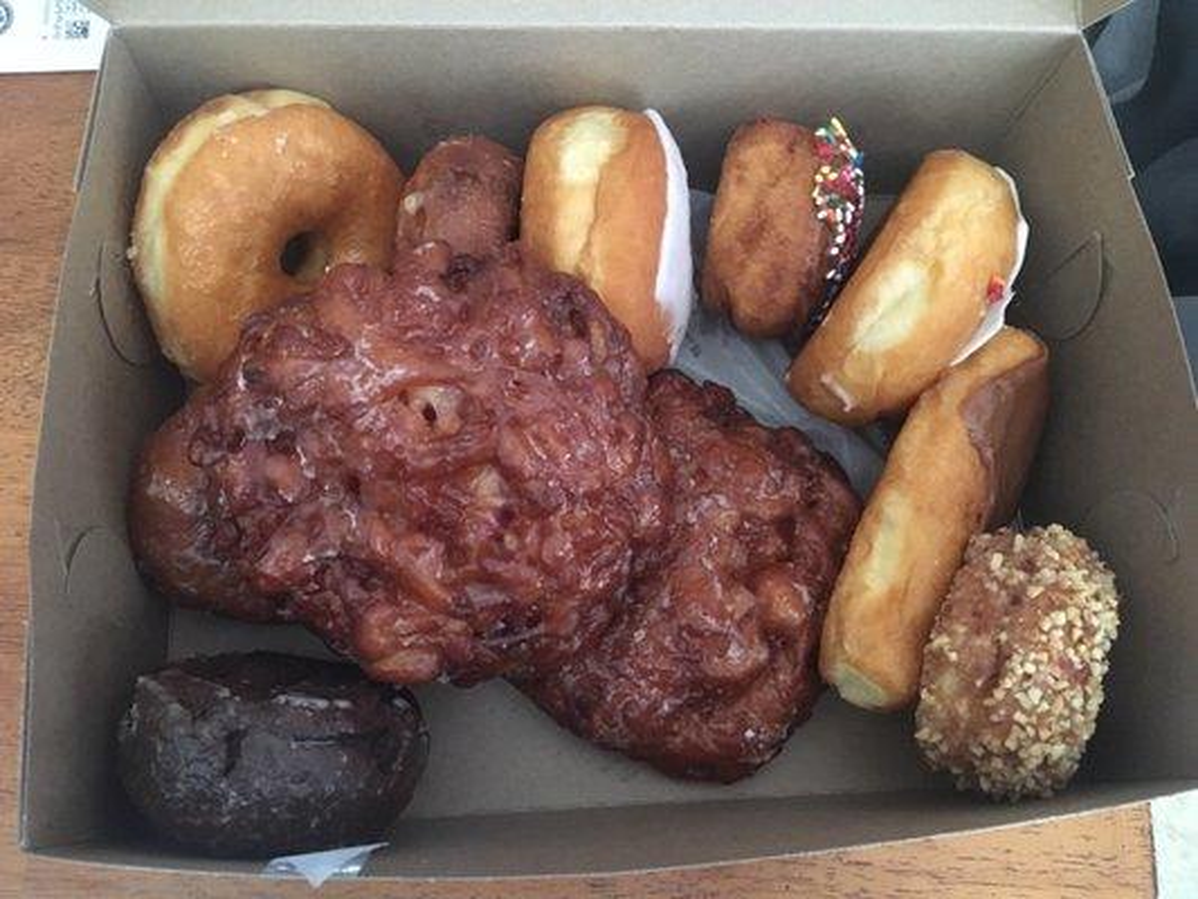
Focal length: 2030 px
1. How long is the glazed bar donut at pixel [933, 513], as best you can tell (m)? Format: JSON
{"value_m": 0.120}
2. How much is the width of the glazed ring donut at pixel [255, 216] (m)? Format: JSON
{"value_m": 0.085}
3. So how long's the round cake donut at pixel [268, 754] (m)? Format: JSON
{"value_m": 0.086}
4. Let me know the depth of the chocolate donut with sprinkles at pixel [783, 225]. Give it in m. Format: JSON
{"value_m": 0.617}
